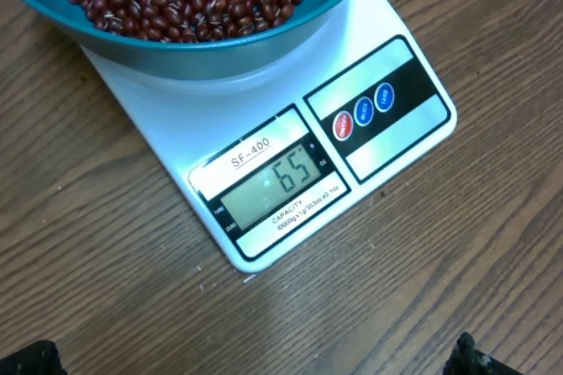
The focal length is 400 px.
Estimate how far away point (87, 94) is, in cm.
22.3
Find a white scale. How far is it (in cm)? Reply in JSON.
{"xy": [279, 141], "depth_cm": 20.9}
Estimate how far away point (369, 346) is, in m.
0.224
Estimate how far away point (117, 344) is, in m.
0.212
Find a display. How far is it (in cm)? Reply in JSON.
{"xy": [279, 180], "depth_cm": 20.9}
